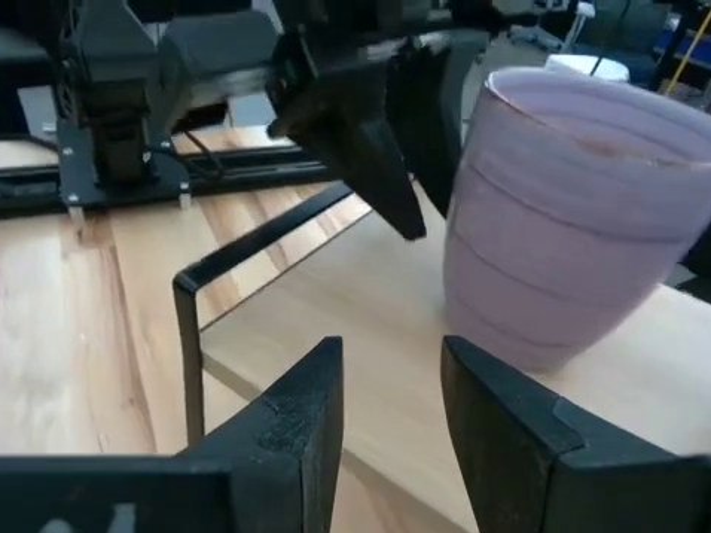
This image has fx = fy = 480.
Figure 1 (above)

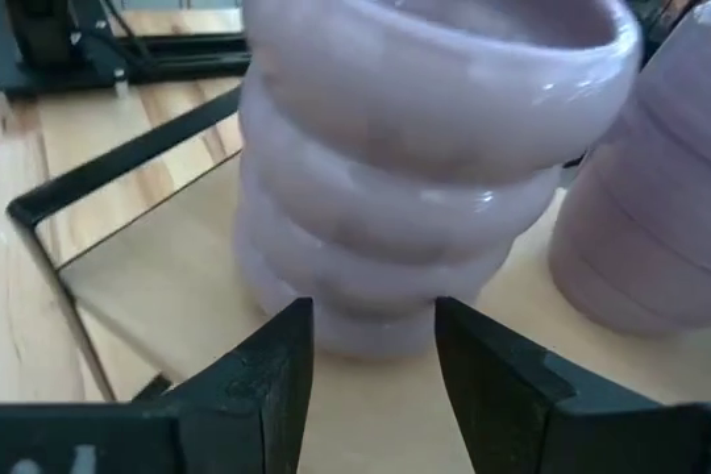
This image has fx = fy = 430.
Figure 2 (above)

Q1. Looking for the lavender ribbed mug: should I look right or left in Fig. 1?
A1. Right

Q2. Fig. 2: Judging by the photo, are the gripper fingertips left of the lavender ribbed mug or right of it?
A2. Left

